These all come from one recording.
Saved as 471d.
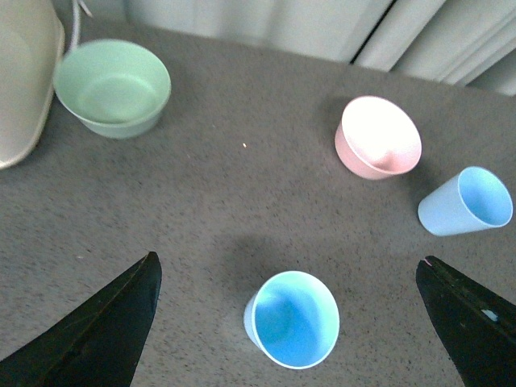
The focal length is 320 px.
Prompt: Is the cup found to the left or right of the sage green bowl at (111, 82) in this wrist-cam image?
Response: right

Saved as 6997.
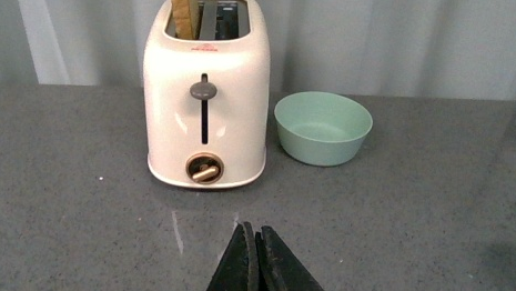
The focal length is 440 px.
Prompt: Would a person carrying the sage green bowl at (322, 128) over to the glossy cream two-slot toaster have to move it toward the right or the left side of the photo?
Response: left

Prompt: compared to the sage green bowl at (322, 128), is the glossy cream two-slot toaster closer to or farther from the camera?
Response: closer

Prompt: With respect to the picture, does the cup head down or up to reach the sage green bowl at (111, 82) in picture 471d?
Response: up

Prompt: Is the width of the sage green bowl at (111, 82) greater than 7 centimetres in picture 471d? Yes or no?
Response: yes

